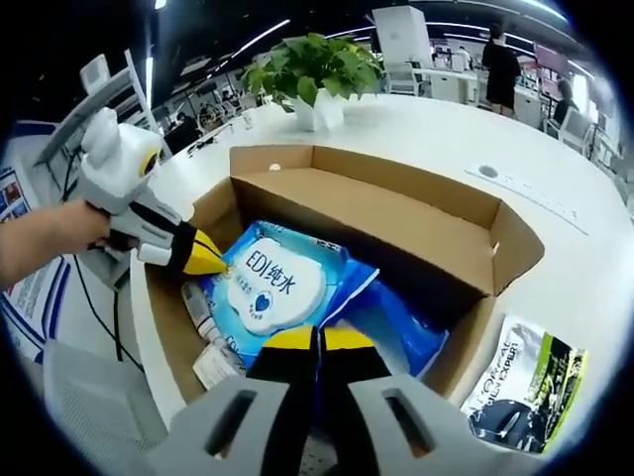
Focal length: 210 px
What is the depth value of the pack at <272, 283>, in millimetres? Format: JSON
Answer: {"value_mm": 159}
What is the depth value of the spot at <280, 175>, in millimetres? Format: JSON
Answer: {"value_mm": 268}
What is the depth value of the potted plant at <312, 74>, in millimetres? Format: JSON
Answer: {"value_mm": 394}
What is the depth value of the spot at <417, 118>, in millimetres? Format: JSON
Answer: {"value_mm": 500}
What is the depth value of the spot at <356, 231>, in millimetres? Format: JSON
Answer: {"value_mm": 135}
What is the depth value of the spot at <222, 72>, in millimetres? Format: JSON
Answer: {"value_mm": 4420}
